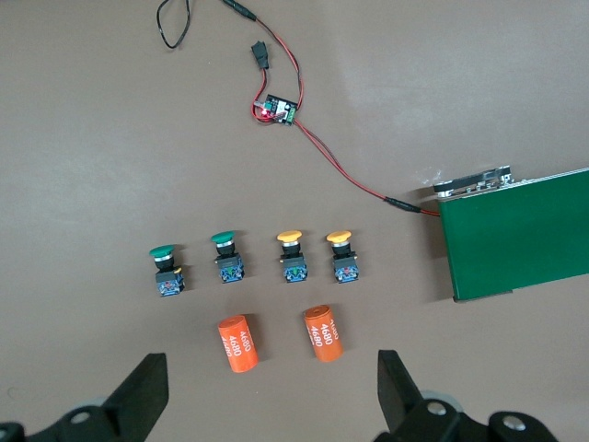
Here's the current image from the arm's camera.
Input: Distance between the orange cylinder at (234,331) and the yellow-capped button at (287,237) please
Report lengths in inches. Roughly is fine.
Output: 7 in
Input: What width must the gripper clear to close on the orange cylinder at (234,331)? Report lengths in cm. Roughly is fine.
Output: 4 cm
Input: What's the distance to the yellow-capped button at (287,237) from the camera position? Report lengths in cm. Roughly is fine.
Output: 55 cm
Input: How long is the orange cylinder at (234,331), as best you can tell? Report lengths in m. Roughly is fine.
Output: 0.09 m
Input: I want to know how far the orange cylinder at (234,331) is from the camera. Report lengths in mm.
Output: 566 mm
